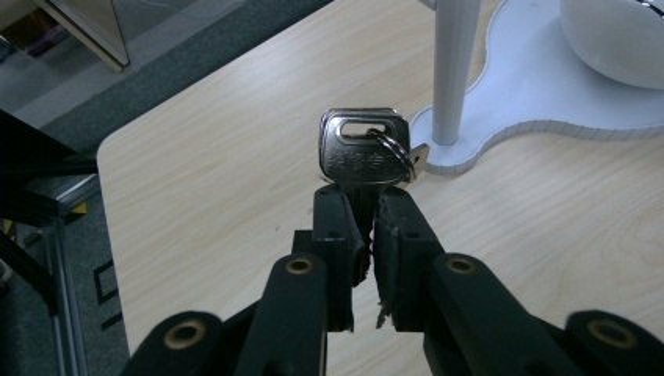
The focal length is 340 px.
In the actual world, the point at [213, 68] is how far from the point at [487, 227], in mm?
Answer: ~1197 mm.
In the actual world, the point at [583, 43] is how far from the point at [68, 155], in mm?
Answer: ~1258 mm.
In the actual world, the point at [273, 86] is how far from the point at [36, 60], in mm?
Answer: ~1692 mm.
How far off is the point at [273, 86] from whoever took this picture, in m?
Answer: ~0.348 m.
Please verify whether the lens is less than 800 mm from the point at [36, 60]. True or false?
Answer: False.
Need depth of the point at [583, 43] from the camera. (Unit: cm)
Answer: ~23.3 cm.
